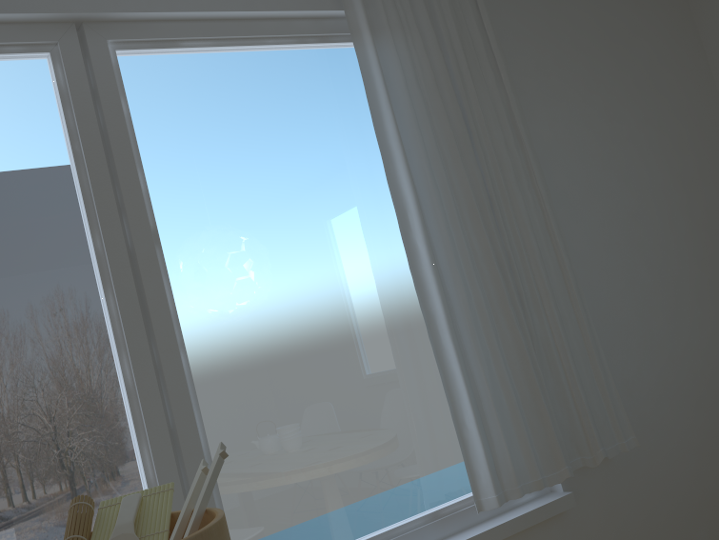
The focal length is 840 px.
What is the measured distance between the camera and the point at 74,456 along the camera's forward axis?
94.1 inches

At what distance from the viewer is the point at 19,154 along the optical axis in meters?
2.48

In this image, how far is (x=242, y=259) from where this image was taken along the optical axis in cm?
278

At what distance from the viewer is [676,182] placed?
3.88m

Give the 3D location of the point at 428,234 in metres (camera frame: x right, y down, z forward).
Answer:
(0.24, -0.13, 2.99)

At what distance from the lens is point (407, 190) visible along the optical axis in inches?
118

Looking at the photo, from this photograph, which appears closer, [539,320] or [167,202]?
[167,202]

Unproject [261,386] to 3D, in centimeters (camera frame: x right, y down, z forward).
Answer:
(-32, 37, 273)

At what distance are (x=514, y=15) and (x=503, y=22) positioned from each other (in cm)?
8

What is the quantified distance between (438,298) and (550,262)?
0.58 metres

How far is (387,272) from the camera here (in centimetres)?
307

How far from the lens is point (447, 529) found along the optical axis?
2.93 metres

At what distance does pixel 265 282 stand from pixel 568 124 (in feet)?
5.18

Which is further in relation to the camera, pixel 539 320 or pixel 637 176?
pixel 637 176

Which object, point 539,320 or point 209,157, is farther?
point 539,320

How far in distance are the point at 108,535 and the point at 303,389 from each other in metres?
1.61

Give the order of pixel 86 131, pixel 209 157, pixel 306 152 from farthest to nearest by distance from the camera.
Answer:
pixel 306 152, pixel 209 157, pixel 86 131

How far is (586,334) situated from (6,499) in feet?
6.93

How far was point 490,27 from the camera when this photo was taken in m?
3.37

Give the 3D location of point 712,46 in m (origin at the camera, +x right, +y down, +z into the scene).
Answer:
(1.75, -1.11, 4.18)

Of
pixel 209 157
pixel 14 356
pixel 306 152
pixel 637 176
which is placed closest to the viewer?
pixel 14 356

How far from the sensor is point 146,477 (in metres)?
2.47

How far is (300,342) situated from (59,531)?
94 cm
